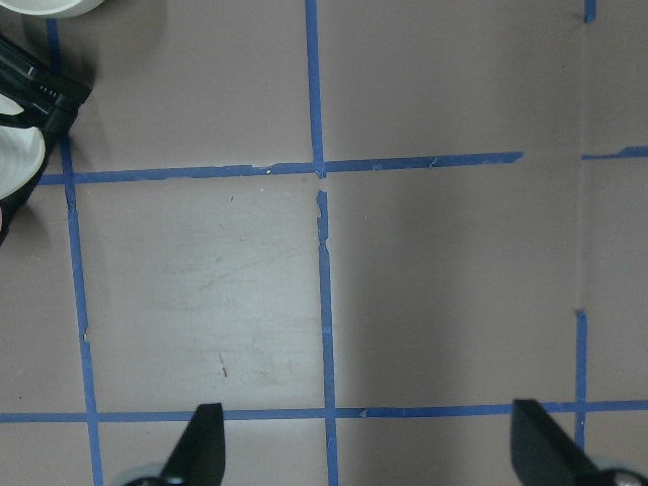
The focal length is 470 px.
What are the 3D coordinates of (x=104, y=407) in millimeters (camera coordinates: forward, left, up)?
(473, 224, -164)

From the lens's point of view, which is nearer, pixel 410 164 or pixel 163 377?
pixel 410 164

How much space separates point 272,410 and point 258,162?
24.3cm

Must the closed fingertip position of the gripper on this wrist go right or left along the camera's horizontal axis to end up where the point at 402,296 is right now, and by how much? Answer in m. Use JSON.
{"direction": "right", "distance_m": 0.060}

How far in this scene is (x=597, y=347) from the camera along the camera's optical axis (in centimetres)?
44.5

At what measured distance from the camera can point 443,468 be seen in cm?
46.5

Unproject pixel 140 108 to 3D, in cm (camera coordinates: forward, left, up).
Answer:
(43.8, 17.4, 12.7)

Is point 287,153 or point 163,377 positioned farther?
point 163,377

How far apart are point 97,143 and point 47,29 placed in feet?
0.368

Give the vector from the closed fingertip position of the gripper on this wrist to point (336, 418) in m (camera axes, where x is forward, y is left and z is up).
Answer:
(0.304, 0.003, -0.114)

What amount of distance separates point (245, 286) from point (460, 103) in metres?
0.262

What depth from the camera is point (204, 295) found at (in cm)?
45.6

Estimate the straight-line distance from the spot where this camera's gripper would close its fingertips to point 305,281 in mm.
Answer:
293

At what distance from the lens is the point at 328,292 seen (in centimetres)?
45.1

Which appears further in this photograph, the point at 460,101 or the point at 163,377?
the point at 163,377

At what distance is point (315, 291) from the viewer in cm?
45.1

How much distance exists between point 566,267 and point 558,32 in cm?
21.1

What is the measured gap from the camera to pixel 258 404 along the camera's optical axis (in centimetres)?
46.6

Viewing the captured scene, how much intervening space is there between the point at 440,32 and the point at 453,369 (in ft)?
1.024

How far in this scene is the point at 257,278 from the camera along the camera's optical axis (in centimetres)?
45.2

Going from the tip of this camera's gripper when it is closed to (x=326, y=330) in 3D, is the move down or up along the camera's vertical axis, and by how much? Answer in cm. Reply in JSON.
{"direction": "down", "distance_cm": 2.6}

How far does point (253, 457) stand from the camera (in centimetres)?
47.2

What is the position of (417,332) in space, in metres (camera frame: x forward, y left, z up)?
(0.451, -0.087, -0.084)

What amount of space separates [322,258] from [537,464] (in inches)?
12.99

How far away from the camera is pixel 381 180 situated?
437mm
